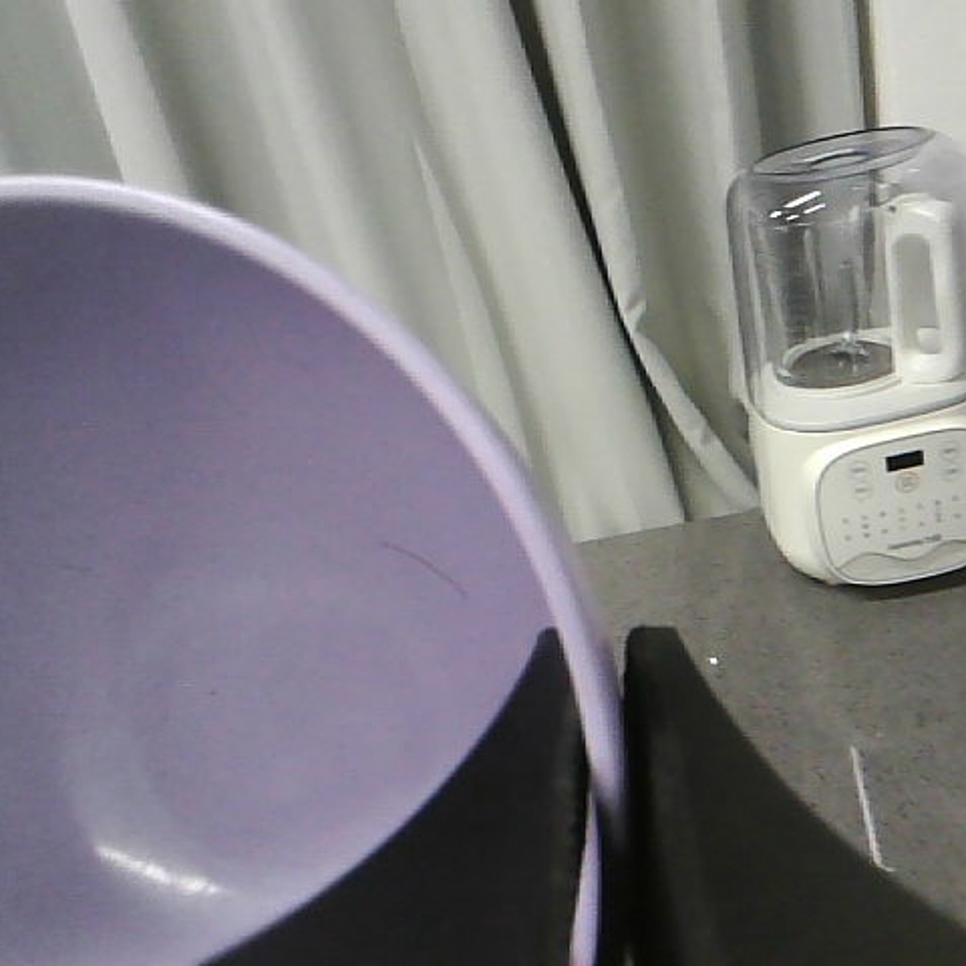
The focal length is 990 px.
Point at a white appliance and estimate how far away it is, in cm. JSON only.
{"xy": [870, 391], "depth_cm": 82.2}
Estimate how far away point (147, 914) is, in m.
0.162
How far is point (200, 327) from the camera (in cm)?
13.8
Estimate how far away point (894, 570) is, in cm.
82.9
